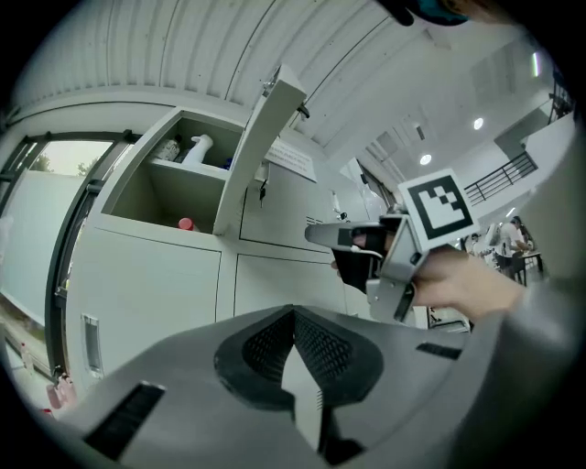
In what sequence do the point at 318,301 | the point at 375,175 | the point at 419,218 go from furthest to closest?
the point at 375,175 → the point at 318,301 → the point at 419,218

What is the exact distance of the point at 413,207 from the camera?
0.10m

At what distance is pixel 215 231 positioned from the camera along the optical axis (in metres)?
0.24

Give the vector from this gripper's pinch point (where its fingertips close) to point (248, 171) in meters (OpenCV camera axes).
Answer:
(-0.050, -0.116, 0.014)

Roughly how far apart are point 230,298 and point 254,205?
20.5cm

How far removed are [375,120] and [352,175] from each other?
3.532ft

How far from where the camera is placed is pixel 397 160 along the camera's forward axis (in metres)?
3.82

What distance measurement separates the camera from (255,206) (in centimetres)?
31.5

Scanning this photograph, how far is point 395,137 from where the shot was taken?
3.14m

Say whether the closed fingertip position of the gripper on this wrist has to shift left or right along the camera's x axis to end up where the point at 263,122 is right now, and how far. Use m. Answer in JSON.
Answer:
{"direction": "left", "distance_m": 0.029}

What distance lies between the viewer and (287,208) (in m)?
0.37

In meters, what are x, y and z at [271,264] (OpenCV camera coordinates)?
(-0.043, 0.060, 0.286)

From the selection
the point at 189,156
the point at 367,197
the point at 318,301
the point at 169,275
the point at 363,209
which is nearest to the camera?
the point at 169,275

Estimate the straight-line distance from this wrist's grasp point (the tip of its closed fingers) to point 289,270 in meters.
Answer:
0.20

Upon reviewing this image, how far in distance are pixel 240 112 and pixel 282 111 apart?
1511 mm

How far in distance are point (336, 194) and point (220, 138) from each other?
1.693 feet

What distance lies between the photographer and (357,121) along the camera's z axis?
1.12 meters

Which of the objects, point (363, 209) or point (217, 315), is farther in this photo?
point (363, 209)

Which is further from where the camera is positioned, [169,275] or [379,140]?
[379,140]

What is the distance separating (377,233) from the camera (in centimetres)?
12.6

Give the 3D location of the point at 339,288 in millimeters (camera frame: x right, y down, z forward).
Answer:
(133, 146, 362)

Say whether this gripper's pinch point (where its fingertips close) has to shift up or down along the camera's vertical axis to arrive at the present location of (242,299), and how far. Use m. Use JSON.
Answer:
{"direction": "down", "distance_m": 0.063}

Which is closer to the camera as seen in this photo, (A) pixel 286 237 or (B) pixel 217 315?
(B) pixel 217 315

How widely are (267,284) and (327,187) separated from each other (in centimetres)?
43.1

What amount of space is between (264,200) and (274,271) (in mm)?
176

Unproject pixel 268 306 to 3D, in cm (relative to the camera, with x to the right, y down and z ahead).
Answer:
(-4.5, 13.7, 24.9)

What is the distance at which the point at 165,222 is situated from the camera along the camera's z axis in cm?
47.3
